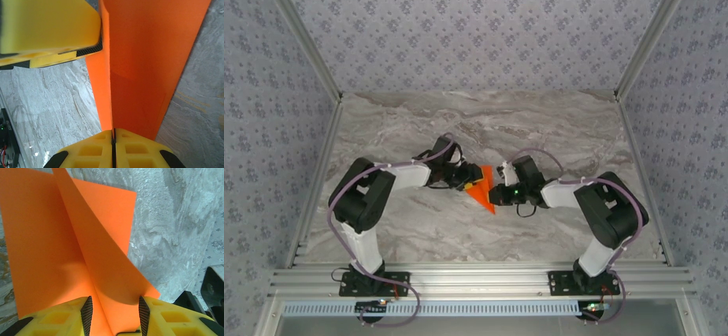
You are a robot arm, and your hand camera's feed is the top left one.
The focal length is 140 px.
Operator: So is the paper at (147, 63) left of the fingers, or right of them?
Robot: Right
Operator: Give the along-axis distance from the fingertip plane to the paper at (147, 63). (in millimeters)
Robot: 19 millimetres
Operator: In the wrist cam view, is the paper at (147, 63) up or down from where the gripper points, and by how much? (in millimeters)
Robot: 46 millimetres up
